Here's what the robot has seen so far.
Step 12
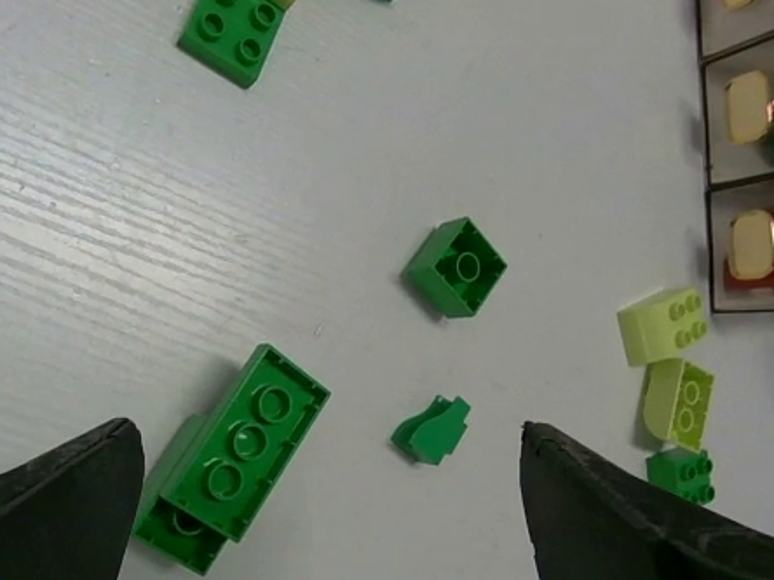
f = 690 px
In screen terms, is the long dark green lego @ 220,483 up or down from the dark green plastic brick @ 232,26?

down

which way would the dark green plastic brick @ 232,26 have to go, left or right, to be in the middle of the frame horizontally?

right

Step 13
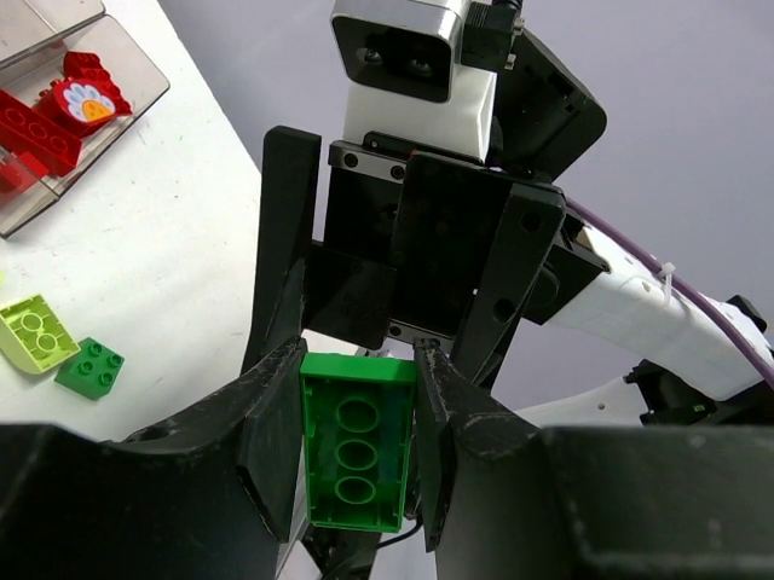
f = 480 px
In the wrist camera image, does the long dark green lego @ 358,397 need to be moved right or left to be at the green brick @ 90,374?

left

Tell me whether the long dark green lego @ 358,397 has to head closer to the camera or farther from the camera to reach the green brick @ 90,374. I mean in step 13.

farther

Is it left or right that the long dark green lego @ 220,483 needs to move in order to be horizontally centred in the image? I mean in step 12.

right

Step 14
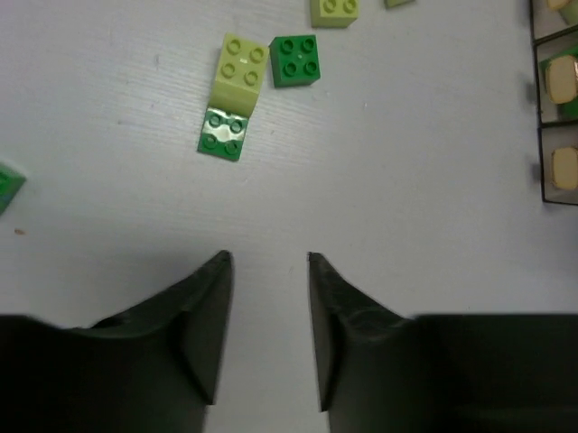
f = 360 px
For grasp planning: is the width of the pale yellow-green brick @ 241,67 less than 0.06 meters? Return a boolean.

true

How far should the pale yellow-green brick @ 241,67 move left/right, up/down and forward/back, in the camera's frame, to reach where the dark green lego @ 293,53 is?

right by 0.036 meters; up by 0.018 meters; forward by 0.018 meters

